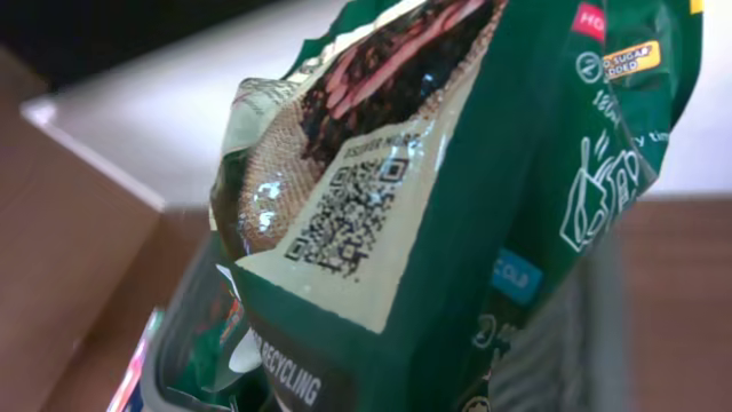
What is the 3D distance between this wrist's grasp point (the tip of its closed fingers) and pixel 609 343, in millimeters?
508

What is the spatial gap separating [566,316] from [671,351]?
11.4 cm

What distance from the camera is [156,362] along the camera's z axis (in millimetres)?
401

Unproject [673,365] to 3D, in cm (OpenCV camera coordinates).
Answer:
(36.3, 18.8, 43.1)

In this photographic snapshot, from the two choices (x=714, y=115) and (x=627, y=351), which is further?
(x=627, y=351)

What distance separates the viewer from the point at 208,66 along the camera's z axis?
57.4 cm

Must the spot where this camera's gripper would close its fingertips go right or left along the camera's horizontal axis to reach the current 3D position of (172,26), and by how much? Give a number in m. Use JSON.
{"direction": "left", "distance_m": 0.287}

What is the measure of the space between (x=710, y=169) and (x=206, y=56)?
722 millimetres

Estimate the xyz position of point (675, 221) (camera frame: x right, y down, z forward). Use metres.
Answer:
(0.442, 0.023, 0.520)

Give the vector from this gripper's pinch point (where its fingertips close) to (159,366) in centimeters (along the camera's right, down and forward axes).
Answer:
(-21.9, 14.0, 30.3)

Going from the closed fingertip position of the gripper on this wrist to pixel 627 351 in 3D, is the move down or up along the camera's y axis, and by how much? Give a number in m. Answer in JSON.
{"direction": "down", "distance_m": 0.147}

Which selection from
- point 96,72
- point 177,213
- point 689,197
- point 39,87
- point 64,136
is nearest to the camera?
point 689,197

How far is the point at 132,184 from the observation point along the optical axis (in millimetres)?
1012

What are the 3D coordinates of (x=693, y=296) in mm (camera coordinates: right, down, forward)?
(414, 115, 461)

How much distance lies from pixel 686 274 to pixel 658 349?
0.111 m

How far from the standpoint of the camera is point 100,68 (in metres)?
0.694

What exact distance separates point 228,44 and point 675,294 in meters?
0.697

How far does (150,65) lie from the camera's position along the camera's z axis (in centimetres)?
62.9

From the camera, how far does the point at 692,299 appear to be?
460mm

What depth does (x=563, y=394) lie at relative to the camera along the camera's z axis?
454mm

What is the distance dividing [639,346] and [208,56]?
71.3 centimetres

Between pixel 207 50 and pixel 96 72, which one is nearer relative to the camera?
pixel 207 50

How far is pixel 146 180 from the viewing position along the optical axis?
3.166 ft

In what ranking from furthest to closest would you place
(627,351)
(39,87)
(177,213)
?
1. (177,213)
2. (39,87)
3. (627,351)

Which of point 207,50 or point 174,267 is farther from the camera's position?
point 174,267

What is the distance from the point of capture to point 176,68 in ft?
1.955

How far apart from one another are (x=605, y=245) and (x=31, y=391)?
1223mm
